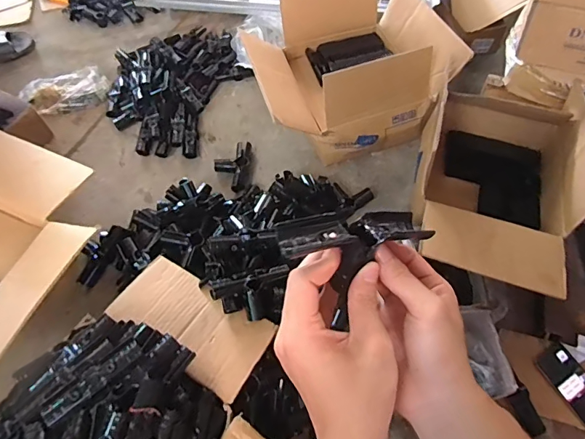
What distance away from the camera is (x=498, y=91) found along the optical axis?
97.7 cm

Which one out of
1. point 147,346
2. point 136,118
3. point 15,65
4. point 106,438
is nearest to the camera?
point 106,438

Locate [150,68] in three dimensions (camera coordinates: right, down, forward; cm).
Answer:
(-37.7, -40.6, 115.3)

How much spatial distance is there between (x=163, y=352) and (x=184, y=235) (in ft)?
0.91

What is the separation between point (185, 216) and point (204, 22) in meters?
0.82

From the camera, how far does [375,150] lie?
1.04 m

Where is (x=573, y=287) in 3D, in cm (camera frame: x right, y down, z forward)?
(59.7, 14.4, 88.6)

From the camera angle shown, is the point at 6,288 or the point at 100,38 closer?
the point at 6,288

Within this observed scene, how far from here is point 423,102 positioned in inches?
39.50

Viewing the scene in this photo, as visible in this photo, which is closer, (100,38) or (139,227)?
(139,227)

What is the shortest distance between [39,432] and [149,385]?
0.14 meters

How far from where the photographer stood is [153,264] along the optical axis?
80.0 cm

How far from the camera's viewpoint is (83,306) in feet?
3.03

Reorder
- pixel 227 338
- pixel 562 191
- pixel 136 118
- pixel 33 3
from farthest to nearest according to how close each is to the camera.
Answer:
pixel 33 3 > pixel 136 118 > pixel 562 191 > pixel 227 338

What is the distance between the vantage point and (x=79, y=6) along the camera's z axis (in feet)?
4.54

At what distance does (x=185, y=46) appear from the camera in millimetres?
1256

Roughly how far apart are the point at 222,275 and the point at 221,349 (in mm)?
116

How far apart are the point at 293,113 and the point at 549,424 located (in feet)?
2.51

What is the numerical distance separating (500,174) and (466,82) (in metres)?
0.38

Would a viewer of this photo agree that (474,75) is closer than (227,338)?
No

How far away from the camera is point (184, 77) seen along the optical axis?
1.15m

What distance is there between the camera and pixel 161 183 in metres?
1.05

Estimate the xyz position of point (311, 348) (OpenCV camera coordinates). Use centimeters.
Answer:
(1.3, 8.5, 29.4)
